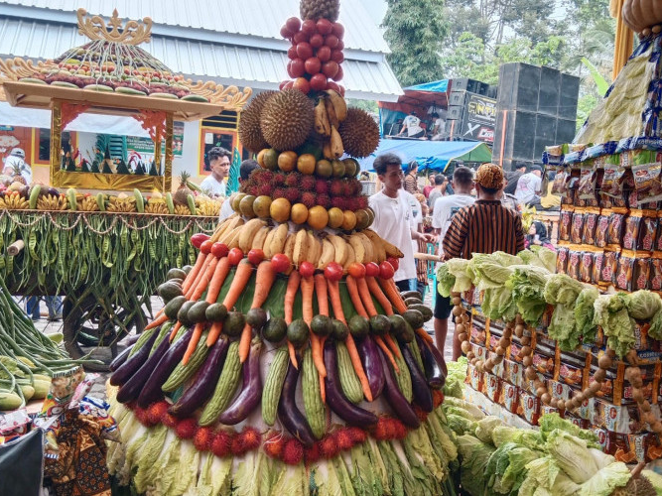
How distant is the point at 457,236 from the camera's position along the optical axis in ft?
17.7

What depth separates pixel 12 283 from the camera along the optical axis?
5.97 m

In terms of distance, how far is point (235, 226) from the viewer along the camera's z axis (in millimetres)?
2879

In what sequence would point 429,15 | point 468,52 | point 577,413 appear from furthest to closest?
point 468,52 → point 429,15 → point 577,413

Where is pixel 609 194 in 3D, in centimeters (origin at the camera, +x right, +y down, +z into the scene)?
(151, -29, 369)

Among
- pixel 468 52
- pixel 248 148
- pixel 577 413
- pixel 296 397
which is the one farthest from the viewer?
pixel 468 52

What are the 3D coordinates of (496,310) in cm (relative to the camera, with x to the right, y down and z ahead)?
(94, 36, 387)

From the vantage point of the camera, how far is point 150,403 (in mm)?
2591

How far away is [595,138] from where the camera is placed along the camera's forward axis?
3.93 metres

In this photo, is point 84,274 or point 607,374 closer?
point 607,374

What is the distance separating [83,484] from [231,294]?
0.84m

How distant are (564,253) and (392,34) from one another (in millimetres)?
23738

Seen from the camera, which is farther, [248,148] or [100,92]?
[100,92]

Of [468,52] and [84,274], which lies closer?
[84,274]

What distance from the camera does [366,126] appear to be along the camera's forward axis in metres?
2.90

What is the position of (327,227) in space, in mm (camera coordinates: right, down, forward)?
(-17, -84, 2805)

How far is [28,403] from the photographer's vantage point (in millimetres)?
2670

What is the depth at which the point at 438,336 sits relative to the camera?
5943 mm

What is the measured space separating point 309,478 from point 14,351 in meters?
1.49

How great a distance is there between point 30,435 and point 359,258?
4.42ft

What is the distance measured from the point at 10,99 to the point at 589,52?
100ft

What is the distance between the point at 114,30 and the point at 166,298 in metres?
4.79

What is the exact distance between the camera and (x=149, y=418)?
257cm
